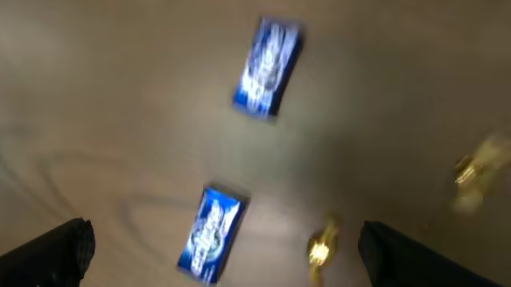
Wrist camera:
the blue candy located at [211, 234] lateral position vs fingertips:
1.8 cm left
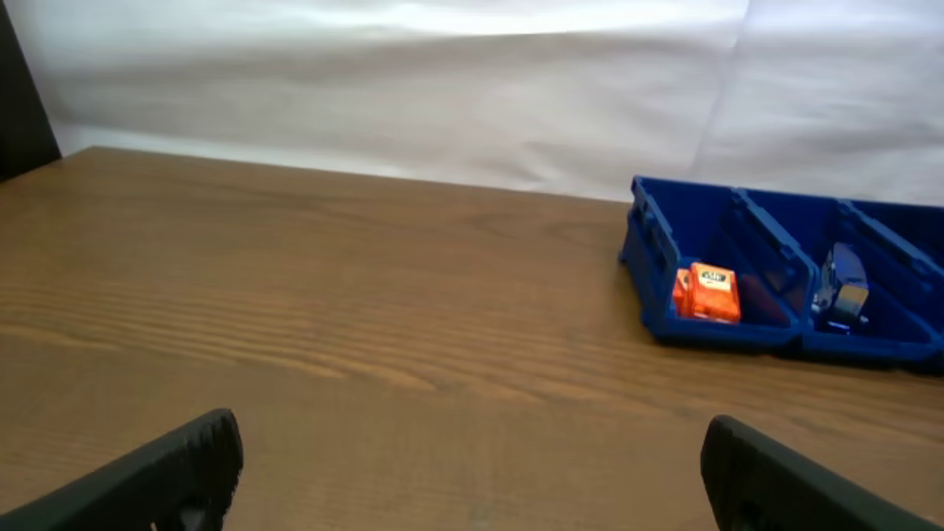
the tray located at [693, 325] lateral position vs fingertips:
15.7 cm right
